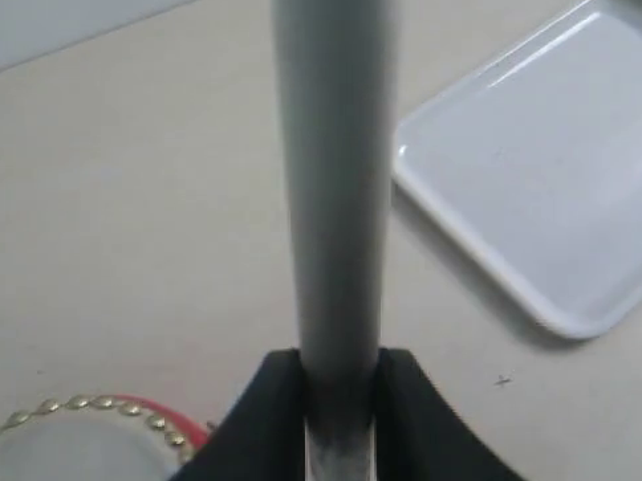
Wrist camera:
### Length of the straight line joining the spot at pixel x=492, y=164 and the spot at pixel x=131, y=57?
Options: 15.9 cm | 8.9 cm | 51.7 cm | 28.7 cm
28.7 cm

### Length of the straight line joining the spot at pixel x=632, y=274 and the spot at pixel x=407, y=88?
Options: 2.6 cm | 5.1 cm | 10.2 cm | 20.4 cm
20.4 cm

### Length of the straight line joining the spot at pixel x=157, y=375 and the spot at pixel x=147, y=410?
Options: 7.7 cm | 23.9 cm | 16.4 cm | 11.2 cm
11.2 cm

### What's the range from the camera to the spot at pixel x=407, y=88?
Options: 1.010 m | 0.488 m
0.488 m

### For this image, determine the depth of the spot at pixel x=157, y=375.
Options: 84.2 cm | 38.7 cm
38.7 cm

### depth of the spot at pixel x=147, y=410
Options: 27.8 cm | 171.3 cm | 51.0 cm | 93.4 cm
27.8 cm

